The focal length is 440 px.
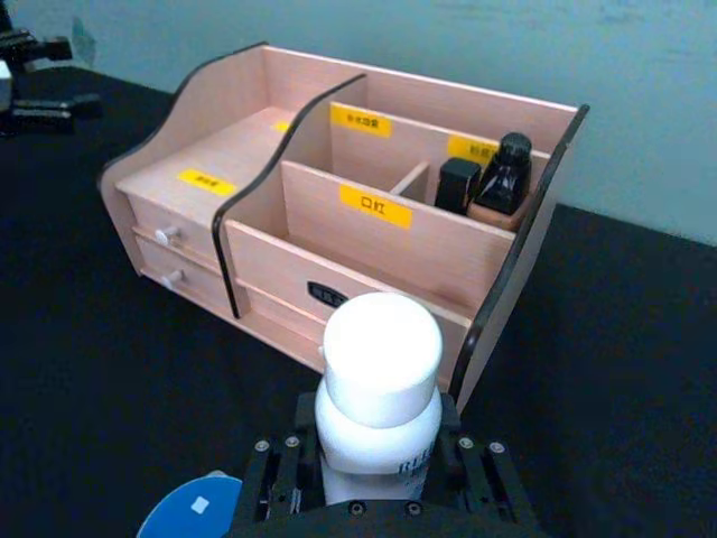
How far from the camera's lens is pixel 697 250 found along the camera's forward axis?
38.8 cm

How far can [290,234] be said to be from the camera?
331 mm

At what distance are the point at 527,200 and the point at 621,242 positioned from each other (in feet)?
0.666

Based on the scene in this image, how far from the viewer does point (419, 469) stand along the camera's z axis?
0.461ft

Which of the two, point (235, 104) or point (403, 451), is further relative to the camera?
point (235, 104)

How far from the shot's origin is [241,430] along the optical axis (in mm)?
261

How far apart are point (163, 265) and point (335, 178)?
0.530ft

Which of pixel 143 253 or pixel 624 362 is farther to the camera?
pixel 143 253

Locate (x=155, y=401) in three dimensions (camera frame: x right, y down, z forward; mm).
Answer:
(-126, 83, 276)

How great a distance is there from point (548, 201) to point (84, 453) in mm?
306

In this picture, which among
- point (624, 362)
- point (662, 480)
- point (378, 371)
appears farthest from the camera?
point (624, 362)

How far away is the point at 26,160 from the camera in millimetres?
511

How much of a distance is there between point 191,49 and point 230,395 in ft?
1.723

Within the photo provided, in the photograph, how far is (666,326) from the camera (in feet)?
1.059

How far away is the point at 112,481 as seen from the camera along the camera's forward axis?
9.43 inches

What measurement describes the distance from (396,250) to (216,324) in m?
0.144

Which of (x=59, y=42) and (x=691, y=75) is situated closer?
(x=691, y=75)

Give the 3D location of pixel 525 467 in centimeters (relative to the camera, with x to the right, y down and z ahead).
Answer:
(9.5, 11.1, 24.4)

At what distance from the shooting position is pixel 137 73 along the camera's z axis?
2.287ft

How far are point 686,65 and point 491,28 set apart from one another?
157 millimetres

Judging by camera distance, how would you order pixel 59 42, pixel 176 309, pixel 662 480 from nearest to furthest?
pixel 662 480, pixel 176 309, pixel 59 42

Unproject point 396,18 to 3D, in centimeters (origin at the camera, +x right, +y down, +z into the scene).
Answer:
(4.0, -24.8, 43.4)

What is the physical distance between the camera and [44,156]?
1.703ft
